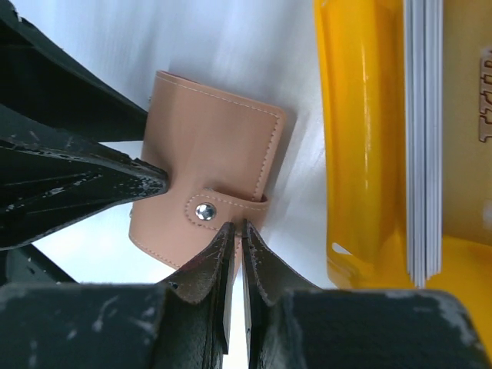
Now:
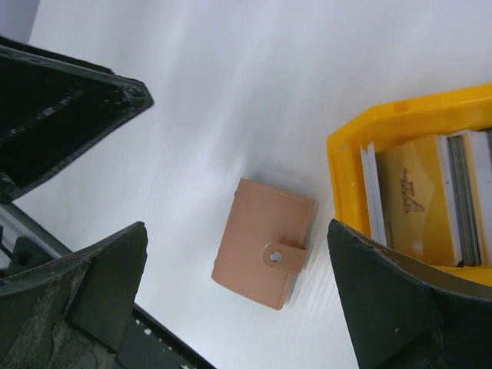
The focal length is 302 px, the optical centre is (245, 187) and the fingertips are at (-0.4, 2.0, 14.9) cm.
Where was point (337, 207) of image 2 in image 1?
[329, 128]
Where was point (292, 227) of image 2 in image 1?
[243, 161]
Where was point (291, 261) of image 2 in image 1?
[236, 220]
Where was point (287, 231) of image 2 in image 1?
[233, 167]
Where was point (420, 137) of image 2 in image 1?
out of view
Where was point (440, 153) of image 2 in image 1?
out of view
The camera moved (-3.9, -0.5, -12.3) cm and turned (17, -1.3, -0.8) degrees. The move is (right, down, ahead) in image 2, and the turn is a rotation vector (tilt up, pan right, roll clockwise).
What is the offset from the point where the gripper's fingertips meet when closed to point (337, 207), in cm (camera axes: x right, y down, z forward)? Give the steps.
Same point in image 1: (329, 128)
Lens distortion: small, but there's too little parallax to triangulate reliably
Estimated depth: about 23.6 cm
Right of the camera = (x - centre x) * depth / focal length = (337 - 245) * 23.6 / 302 = 7.2 cm
Down from the camera = (y - centre y) * depth / focal length = (207 - 187) * 23.6 / 302 = 1.6 cm
From the fingertips = (right, down, depth) - fingertips = (7.2, 1.6, 23.6) - (-0.4, 2.0, 14.9) = (7.6, -0.4, 8.7) cm
Would closing now pinch that exact spot? no
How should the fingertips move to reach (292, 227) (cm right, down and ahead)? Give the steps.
Same point in image 1: (243, 161)
Lens distortion: small
With the camera's turn undone = (243, 161) rotated by (-17, 1.3, 0.8) degrees = (250, 252)
Shift in x = 250 - 292 = -42 px
Pixels from centre = 250 - 245 = 5 px
Depth = (focal length * move right - pixels from centre * move ahead) / shift = (302 * (-3.9) - 5 * (-12.3)) / (-42) = (-1177.8 - (-61.5)) / (-42) = -1116.3 / (-42) = 26.6 cm
Right of the camera = (x - centre x) * depth / focal length = (292 - 245) * 26.6 / 302 = 4.1 cm
Down from the camera = (y - centre y) * depth / focal length = (227 - 187) * 26.6 / 302 = 3.5 cm
From the fingertips = (right, down, depth) - fingertips = (4.1, 3.5, 26.6) - (-0.4, 2.0, 14.9) = (4.5, 1.5, 11.7) cm
Would closing now pinch that exact spot? no
